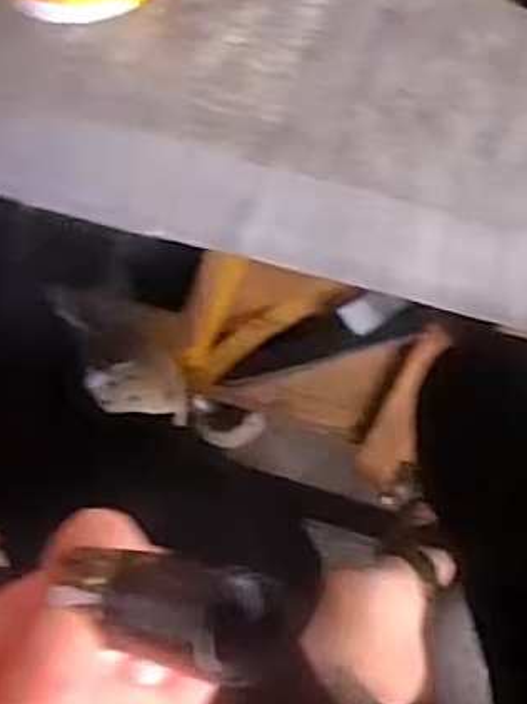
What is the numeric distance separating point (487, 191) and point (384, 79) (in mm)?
75

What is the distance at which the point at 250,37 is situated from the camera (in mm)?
440

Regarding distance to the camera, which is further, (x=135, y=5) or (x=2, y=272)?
(x=2, y=272)

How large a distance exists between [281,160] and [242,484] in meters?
0.243

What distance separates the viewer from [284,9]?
449 millimetres

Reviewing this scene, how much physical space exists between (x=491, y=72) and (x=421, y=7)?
0.170 feet

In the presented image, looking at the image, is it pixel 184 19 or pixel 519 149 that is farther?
pixel 184 19

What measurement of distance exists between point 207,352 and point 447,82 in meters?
0.691

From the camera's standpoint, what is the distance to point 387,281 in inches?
14.96

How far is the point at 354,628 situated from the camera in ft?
2.536

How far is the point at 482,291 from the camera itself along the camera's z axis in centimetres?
37.4

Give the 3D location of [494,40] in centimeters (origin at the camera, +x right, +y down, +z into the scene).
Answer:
(10.7, -14.5, 42.0)

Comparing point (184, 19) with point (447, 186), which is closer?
point (447, 186)

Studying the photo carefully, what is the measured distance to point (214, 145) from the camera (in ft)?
1.363

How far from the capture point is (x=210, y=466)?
581 mm

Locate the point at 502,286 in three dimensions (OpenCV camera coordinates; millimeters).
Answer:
(98, -27, 374)

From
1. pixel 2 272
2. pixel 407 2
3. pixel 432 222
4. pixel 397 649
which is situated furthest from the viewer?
pixel 397 649

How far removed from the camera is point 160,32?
44.7cm

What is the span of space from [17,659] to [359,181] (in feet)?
0.822

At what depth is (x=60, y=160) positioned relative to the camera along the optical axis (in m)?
0.425

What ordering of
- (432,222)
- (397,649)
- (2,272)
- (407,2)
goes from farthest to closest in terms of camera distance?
1. (397,649)
2. (2,272)
3. (407,2)
4. (432,222)

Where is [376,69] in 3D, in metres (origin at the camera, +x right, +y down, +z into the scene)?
(0.052, -0.131, 0.424)

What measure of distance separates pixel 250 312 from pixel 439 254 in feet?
2.357
